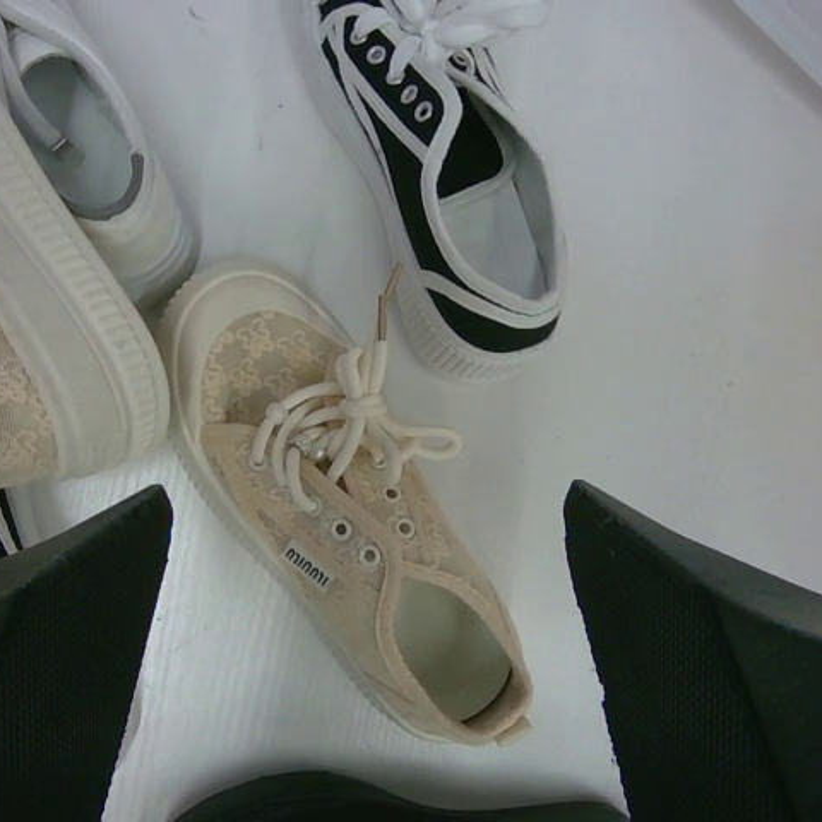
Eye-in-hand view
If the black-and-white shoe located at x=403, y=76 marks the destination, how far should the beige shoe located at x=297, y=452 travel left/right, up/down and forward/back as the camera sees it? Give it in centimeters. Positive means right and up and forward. [4.5, 16.4, 0.9]
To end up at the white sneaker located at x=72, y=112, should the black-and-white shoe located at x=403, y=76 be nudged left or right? left
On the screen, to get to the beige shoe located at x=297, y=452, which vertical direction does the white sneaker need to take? down
